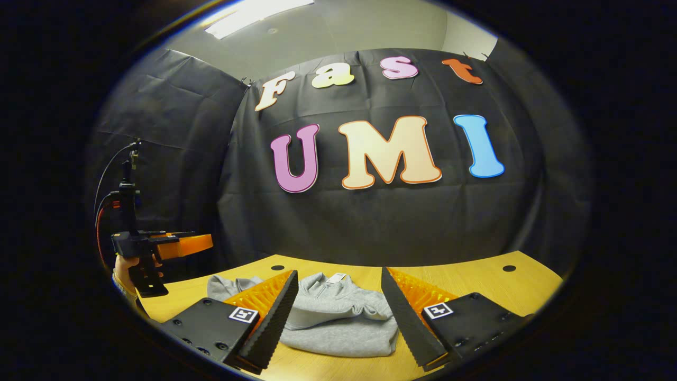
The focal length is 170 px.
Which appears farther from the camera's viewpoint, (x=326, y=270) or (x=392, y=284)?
(x=326, y=270)

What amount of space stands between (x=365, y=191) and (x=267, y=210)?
1.586ft

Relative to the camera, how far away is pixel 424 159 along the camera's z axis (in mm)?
534

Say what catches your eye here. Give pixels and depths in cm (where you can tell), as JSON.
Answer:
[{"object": "wooden table", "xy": [476, 280]}, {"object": "grey garment", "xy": [338, 317], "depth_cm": 26.5}]

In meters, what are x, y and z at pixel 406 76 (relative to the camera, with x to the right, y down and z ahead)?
(0.314, -0.631, 0.558)

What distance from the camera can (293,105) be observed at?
29.32 inches

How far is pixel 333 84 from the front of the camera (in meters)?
0.656

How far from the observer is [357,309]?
29.9cm

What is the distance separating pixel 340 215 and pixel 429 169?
1.256 feet

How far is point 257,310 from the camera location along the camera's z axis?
6.8 centimetres

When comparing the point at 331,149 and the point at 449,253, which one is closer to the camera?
the point at 449,253

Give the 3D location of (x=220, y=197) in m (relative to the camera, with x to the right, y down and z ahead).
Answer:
(-0.719, 0.016, 0.836)

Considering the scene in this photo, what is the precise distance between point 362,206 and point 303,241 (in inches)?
12.40

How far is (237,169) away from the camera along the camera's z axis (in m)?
0.853

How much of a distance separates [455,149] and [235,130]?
1208 millimetres

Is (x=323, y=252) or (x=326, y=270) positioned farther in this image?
(x=323, y=252)

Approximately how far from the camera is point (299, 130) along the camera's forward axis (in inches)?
28.23

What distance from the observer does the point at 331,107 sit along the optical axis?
663 mm
